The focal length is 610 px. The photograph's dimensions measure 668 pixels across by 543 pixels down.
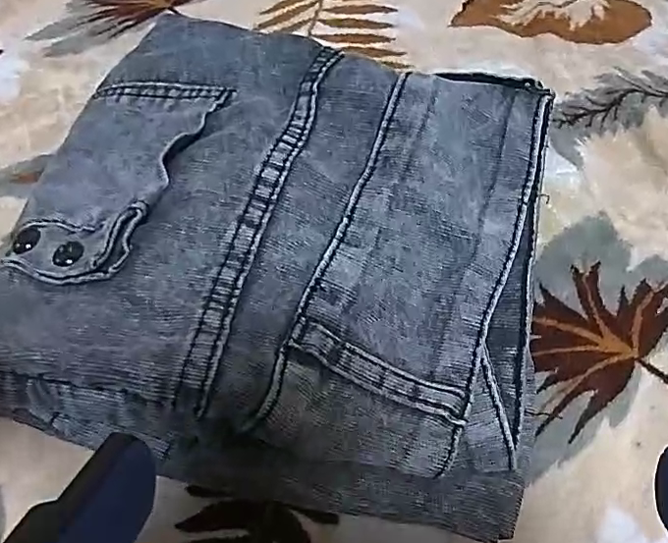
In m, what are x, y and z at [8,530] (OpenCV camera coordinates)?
(-0.136, 0.105, 0.206)

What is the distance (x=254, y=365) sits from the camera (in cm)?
19.4

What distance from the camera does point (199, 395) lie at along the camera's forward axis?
18.3cm

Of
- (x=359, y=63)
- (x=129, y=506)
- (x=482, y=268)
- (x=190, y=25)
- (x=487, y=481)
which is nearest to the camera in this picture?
(x=129, y=506)

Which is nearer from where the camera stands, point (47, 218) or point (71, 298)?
point (71, 298)

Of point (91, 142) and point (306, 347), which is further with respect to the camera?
point (91, 142)

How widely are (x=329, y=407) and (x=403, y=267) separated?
0.064 metres

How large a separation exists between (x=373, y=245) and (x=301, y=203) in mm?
33

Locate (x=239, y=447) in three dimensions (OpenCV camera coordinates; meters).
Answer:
(-0.033, 0.059, 0.196)

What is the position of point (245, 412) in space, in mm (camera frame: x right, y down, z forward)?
(-28, 44, 185)

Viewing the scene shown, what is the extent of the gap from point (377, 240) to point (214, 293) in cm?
6.7

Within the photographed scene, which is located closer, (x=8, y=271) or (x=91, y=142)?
(x=8, y=271)

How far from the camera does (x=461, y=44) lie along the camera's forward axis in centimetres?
36.7

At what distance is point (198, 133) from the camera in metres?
0.258

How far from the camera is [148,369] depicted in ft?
0.599

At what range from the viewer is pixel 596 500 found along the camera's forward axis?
0.202 meters

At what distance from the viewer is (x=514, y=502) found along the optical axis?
19.5 cm

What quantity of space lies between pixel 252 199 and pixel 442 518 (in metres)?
0.137

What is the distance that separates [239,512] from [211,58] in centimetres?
21.5

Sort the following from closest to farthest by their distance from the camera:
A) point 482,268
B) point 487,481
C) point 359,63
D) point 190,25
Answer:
point 487,481 → point 482,268 → point 359,63 → point 190,25

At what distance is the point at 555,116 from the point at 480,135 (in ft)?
0.300

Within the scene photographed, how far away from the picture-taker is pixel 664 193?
0.928 feet

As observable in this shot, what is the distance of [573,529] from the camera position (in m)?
0.197
